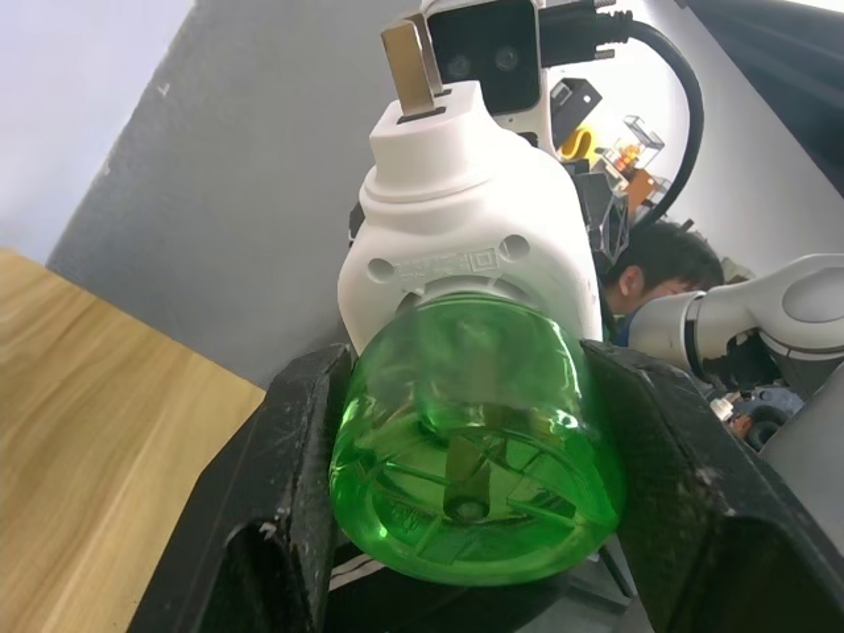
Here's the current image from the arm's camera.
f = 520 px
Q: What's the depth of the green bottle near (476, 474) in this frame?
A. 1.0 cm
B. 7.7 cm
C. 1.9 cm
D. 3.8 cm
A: B
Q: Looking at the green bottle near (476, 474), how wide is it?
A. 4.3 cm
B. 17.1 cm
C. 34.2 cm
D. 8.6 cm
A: A
